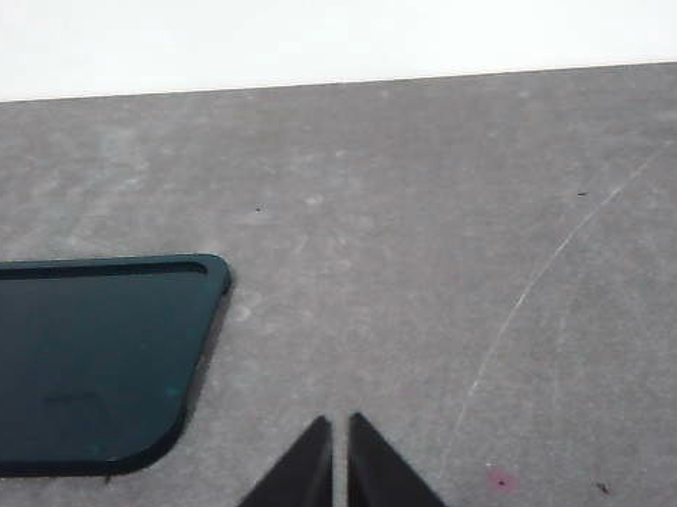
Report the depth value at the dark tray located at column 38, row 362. 32.5 centimeters
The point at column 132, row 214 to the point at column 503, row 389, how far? 29.7 centimeters
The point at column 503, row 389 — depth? 29.0 centimeters
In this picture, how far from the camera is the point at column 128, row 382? 30.6 centimeters
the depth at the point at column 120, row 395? 29.9 centimeters
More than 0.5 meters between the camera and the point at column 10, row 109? Yep
